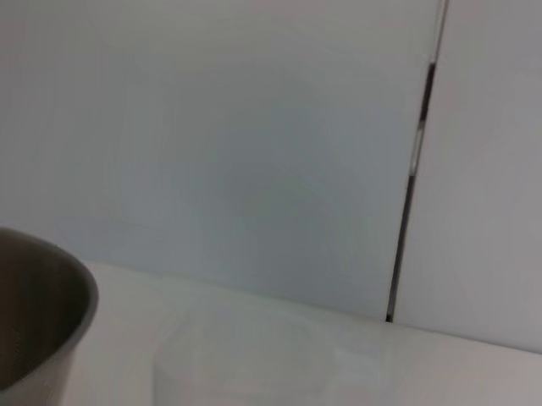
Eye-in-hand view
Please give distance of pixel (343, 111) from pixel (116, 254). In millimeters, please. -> around 254 mm
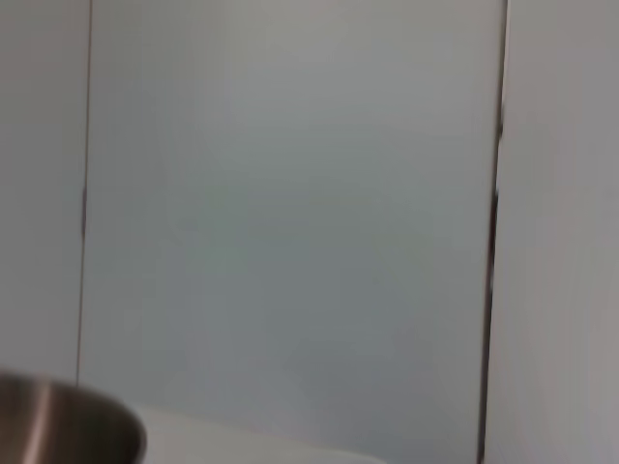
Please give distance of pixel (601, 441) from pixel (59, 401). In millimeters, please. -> around 350 mm
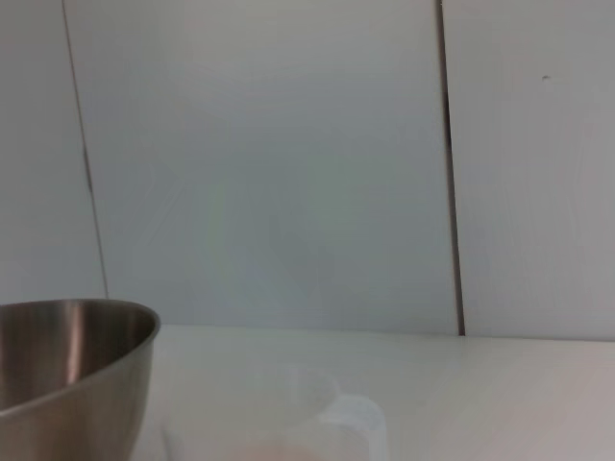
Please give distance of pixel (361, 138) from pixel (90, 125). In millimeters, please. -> around 315 mm
